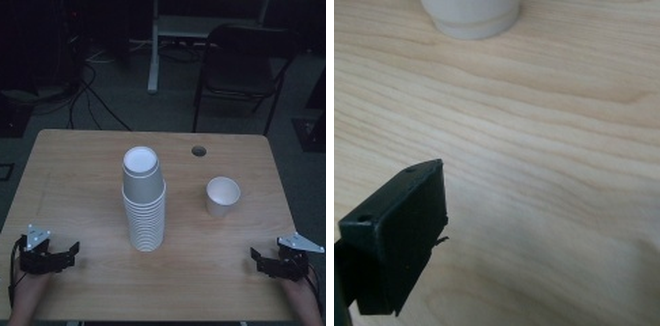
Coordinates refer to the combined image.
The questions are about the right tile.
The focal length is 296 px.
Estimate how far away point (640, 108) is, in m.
0.152
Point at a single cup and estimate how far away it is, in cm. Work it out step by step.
Position in the image: (469, 15)
Edge pixels: (432, 19), (516, 19)
Apparent span = 516 - 432 = 84 px
True span ≈ 5.4 cm
Distance = focal length * true span / apparent span = 296 * 5.4 / 84 = 19.0 cm
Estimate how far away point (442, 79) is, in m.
0.170
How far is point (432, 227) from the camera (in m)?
0.083
